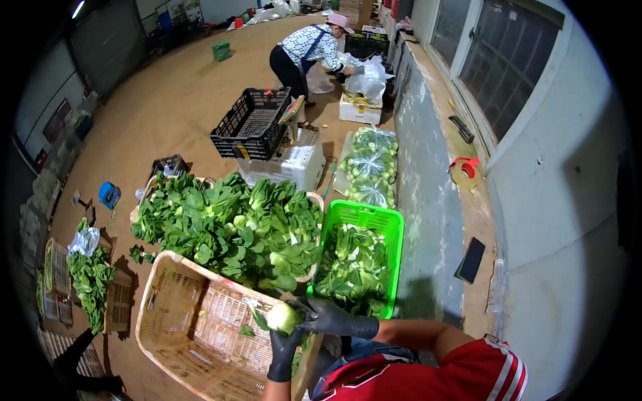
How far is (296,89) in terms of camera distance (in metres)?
1.73

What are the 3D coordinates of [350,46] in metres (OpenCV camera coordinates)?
(0.564, -2.716, 2.831)

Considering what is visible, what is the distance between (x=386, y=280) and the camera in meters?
1.13

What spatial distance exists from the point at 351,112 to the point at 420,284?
1793 millimetres

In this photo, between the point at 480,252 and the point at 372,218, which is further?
the point at 372,218

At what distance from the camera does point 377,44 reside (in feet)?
9.70

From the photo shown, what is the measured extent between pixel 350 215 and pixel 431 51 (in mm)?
1796

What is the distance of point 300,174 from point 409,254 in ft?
2.94

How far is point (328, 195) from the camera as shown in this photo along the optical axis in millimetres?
1674

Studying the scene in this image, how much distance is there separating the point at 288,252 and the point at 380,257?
63.4 centimetres

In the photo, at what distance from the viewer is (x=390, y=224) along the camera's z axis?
1277mm

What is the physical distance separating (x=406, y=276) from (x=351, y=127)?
1602 mm

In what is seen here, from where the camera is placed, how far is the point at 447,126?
89.8 centimetres

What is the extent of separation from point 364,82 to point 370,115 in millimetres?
423

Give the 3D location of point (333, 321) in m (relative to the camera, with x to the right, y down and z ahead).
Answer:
(0.030, 0.235, 0.350)

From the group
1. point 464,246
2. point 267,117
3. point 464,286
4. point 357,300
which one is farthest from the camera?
point 267,117

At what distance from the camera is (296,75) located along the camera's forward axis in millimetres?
1687

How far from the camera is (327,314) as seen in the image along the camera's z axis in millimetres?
345

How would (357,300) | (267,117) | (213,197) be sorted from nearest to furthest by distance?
(213,197) → (357,300) → (267,117)

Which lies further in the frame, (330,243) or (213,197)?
(330,243)

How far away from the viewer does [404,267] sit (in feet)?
3.78

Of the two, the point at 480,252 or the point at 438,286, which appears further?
the point at 438,286

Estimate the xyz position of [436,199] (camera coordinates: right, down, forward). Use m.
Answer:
(0.583, -0.004, 0.896)
